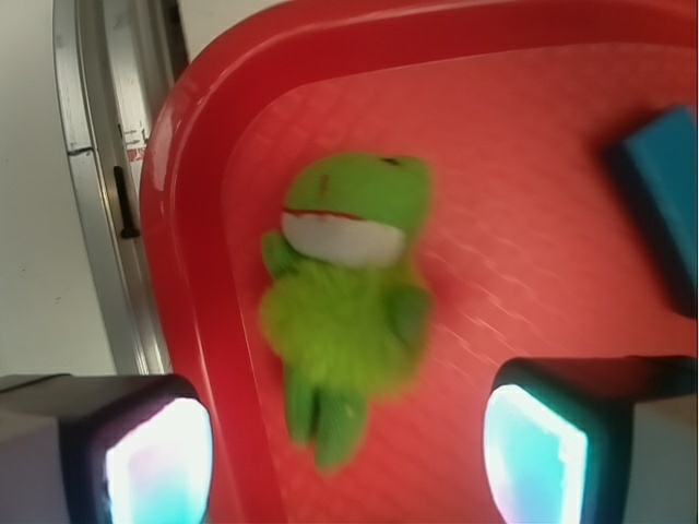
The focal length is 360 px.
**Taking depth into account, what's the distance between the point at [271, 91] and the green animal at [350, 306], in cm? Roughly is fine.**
About 7 cm.

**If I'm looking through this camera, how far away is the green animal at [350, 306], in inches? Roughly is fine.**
Close to 3 in.

